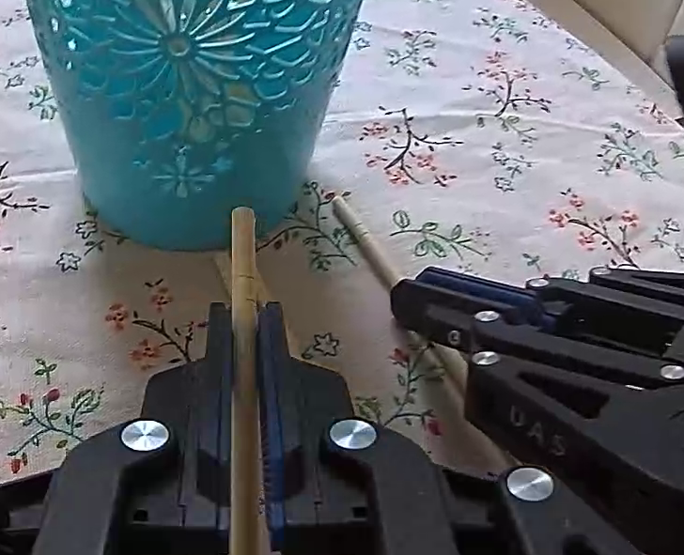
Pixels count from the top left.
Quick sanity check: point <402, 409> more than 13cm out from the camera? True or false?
True
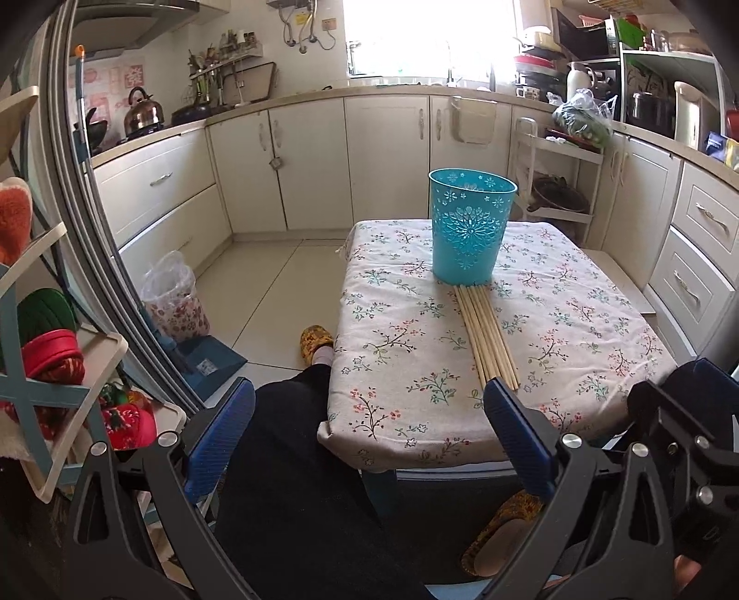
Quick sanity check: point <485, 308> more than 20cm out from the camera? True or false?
True
